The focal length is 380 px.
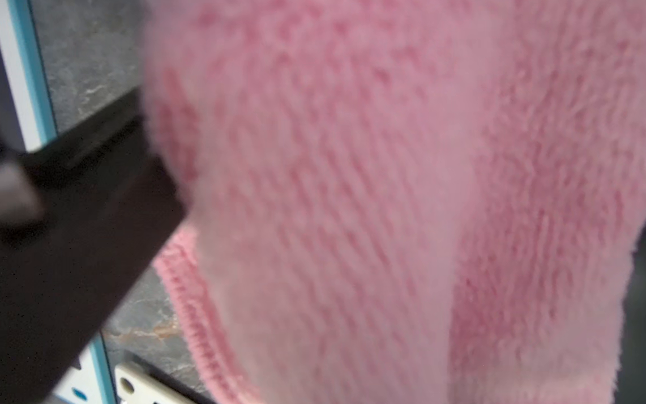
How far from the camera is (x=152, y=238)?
0.066 m

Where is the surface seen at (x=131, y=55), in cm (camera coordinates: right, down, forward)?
(-5.8, -4.2, 12.3)

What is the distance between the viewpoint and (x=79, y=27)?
128 mm

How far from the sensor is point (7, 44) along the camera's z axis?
5.55 inches

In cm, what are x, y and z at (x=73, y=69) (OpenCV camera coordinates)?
(-8.1, -4.1, 13.6)

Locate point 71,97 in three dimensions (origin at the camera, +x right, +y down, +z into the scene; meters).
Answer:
(-0.085, -0.034, 0.141)

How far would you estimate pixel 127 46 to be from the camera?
0.402 ft

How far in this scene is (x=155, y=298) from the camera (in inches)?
6.34

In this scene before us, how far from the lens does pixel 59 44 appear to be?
0.134 m

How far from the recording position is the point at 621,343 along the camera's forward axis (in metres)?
0.087

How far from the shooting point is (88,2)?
0.123 meters

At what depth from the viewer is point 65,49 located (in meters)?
0.134
